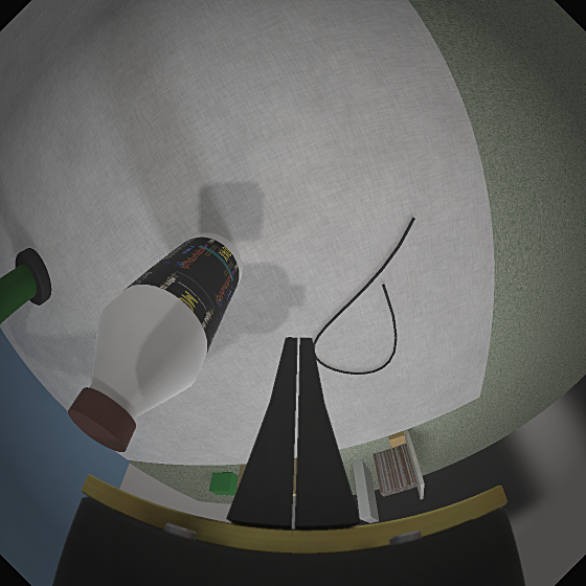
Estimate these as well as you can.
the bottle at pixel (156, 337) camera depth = 0.097 meters
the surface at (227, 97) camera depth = 0.151 meters
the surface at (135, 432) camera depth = 0.412 meters
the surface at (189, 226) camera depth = 0.205 meters
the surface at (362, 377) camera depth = 0.293 meters
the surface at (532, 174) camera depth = 0.869 meters
